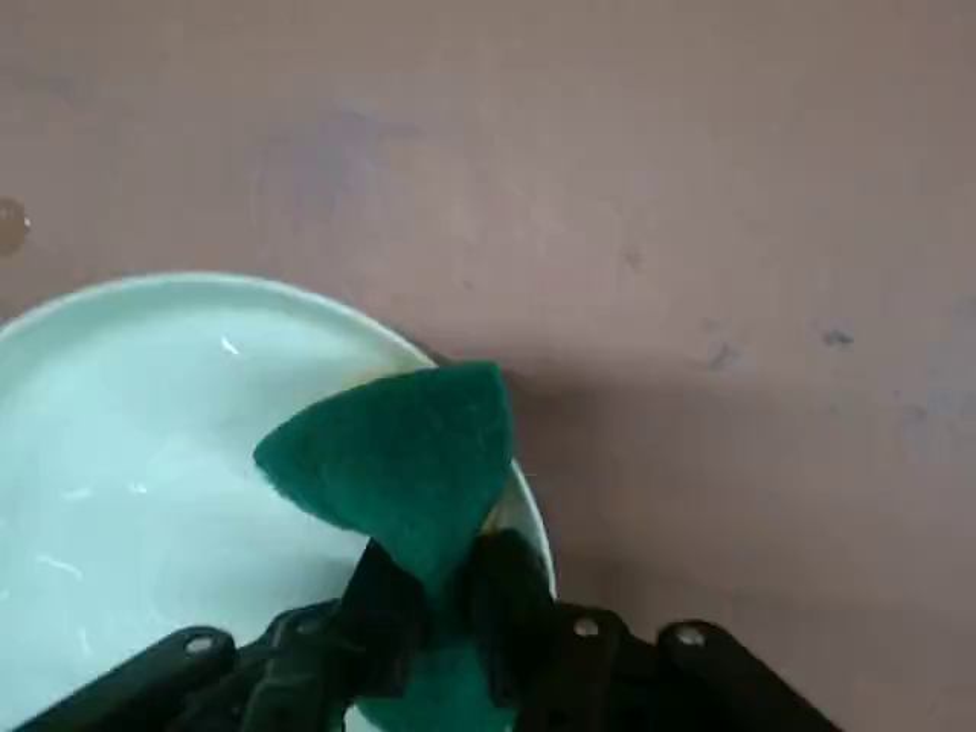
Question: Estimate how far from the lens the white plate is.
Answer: 6.8 inches

